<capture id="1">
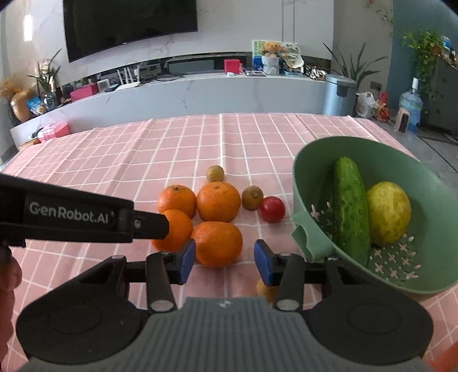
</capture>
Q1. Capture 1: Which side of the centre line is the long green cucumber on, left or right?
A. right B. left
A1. A. right

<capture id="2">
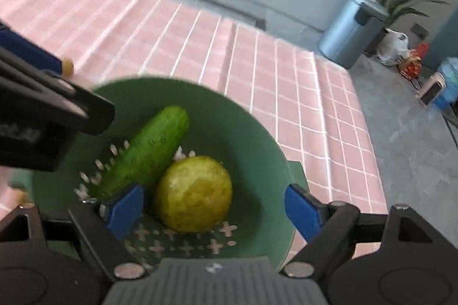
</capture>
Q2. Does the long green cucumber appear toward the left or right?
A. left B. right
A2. A. left

